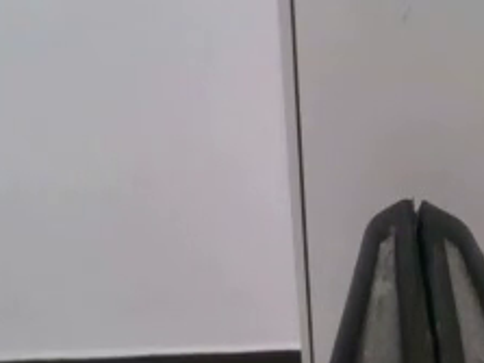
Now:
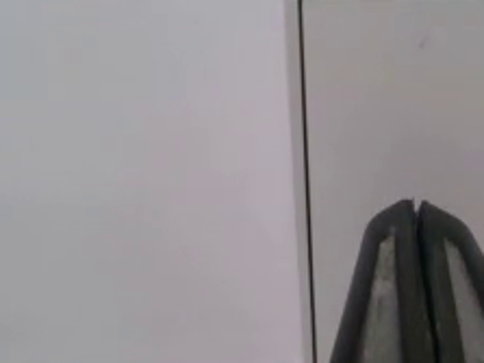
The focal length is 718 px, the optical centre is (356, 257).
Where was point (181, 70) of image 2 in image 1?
[179, 54]
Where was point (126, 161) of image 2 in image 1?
[128, 143]
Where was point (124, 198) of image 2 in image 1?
[126, 180]
